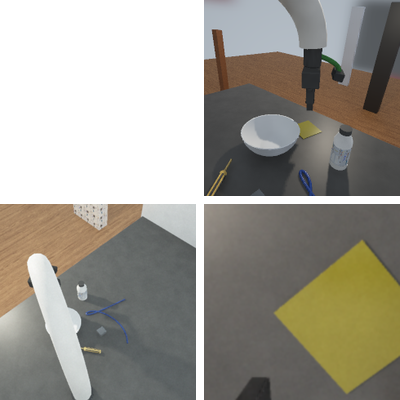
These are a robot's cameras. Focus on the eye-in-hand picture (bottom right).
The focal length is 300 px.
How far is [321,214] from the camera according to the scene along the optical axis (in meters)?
0.188

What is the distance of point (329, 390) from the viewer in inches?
8.80

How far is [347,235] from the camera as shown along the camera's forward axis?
18.9 cm

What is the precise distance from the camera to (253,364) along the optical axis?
9.05 inches

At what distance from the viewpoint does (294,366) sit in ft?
0.734

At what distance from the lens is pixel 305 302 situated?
205 mm
